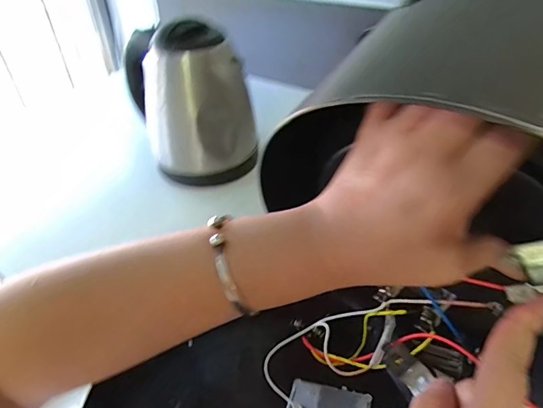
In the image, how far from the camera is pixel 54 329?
205 millimetres

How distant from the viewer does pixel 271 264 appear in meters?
0.213

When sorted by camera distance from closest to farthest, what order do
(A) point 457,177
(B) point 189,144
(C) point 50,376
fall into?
(A) point 457,177 < (C) point 50,376 < (B) point 189,144

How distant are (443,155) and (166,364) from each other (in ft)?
0.833

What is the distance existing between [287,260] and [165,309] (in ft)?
0.249

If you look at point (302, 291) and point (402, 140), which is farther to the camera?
point (302, 291)

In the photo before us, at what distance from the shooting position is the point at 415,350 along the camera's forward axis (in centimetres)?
29.1

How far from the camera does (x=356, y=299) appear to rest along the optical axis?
343mm

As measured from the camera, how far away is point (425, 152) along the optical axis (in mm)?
187

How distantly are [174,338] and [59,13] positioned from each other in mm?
949

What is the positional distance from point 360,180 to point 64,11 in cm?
100.0

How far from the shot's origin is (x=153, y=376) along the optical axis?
0.303 meters

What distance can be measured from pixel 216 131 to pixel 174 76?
0.084 m

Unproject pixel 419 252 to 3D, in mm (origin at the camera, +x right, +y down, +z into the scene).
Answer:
(72, 24, 199)

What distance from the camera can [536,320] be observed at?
7.86 inches

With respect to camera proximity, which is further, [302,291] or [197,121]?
[197,121]

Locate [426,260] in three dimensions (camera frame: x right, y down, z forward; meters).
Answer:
(0.077, 0.028, 0.202)

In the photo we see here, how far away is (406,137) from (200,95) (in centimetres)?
33.8

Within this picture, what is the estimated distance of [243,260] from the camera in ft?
0.698

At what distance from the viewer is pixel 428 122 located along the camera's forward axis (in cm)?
19.0

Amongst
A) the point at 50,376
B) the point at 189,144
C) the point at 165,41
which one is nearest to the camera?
the point at 50,376

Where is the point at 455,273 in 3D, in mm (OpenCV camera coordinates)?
(94, 36, 208)

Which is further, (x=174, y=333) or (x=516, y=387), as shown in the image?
(x=174, y=333)
